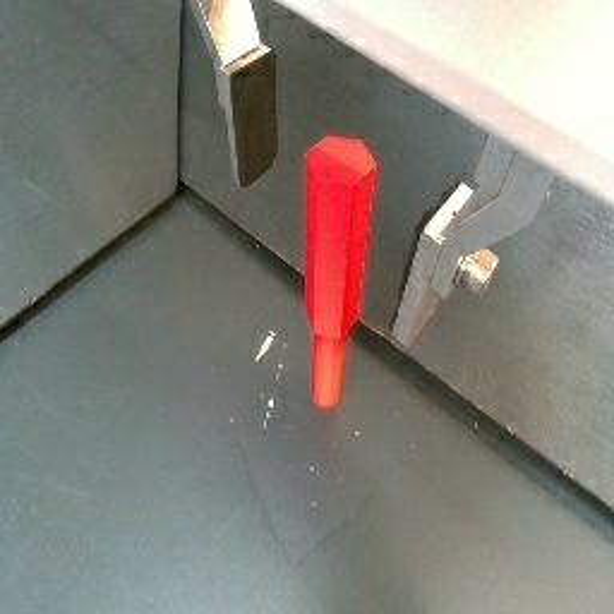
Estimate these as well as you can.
Measure the surface at 289,339 to the red peg near 334,269, straight line. Answer in centimetres. Leave out the unit.
8.4
Is the surface at 289,339 further away from the camera than the red peg near 334,269?
Yep
distance camera the surface at 584,584
Answer in centimetres. Leave out the unit.
14.7
I'd like the distance from the camera to the surface at 586,507. Answer in centimetres. Leave out the unit.
16.1
Is the surface at 394,449 in excess of 30 cm from the lens?
Nope
Depth to the surface at 219,209, please. Answer in centimetres. Leave out the unit.
25.6
